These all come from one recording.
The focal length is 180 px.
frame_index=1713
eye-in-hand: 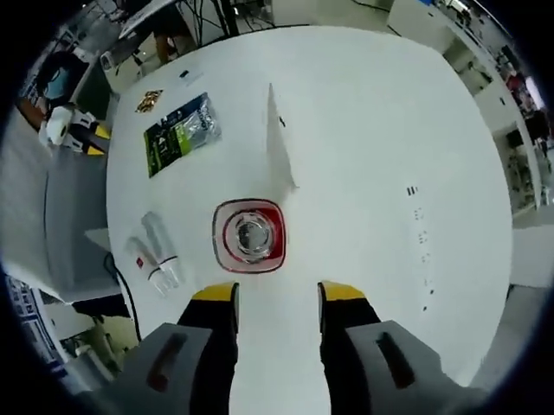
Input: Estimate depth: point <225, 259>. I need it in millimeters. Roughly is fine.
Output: Approx. 250 millimeters.
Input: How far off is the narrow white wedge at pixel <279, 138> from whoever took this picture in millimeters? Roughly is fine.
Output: Approx. 268 millimeters.
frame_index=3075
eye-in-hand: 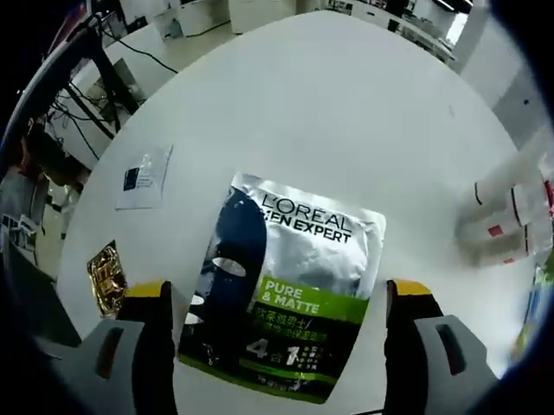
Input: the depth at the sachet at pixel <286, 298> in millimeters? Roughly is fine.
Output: Approx. 105 millimeters.
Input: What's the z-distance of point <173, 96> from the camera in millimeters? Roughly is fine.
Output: Approx. 175 millimeters.
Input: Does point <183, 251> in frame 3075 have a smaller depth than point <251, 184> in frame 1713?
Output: Yes.
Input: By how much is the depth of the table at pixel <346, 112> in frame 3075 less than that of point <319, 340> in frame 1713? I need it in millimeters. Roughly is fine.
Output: 68 millimeters.
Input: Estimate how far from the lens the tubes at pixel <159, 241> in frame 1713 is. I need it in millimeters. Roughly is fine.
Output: Approx. 230 millimeters.
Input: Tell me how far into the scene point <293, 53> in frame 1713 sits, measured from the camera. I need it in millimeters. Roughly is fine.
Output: Approx. 293 millimeters.
